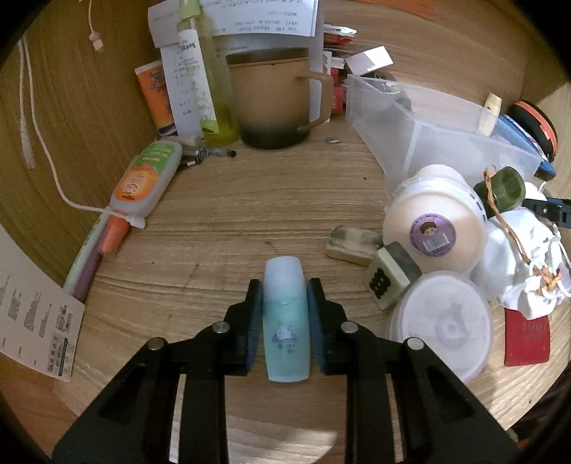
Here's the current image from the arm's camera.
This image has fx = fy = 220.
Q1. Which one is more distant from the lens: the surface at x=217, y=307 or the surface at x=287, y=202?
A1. The surface at x=287, y=202.

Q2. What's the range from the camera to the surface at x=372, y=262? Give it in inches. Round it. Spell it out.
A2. Four inches.

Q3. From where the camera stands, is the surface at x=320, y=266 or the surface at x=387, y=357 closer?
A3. The surface at x=387, y=357.

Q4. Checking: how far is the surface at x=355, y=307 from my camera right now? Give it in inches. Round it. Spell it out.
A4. Five inches.

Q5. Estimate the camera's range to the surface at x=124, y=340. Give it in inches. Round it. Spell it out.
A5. Four inches.

